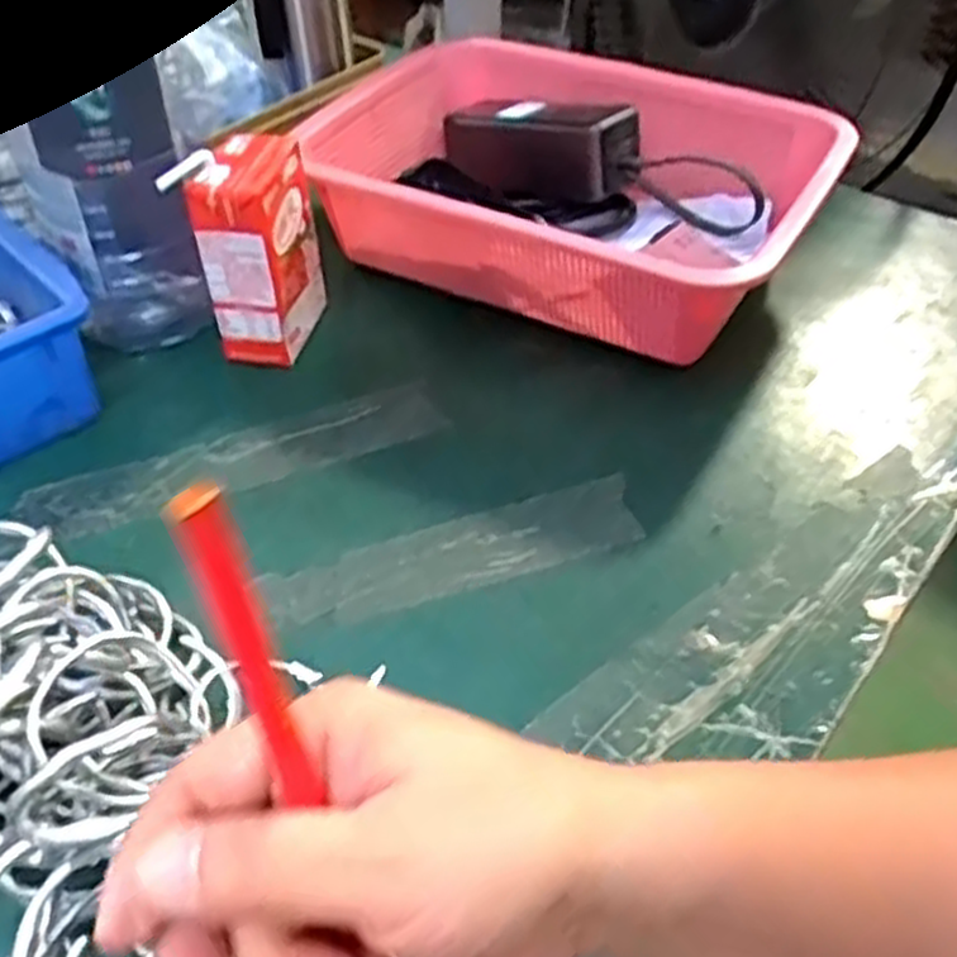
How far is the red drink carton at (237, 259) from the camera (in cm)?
53.6
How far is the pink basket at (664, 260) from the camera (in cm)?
60.0
